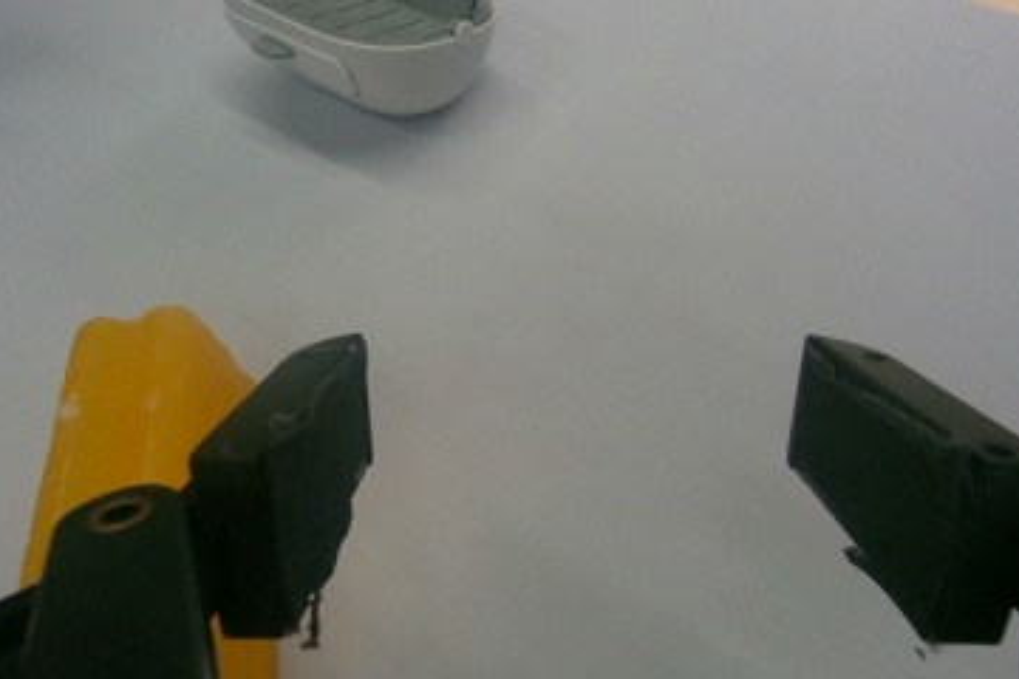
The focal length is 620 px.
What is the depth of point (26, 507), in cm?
20.6
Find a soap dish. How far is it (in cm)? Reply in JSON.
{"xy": [366, 43], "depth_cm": 26.0}
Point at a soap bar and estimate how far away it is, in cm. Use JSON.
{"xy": [142, 411], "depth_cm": 14.4}
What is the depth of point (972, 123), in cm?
27.3
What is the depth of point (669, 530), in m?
0.189
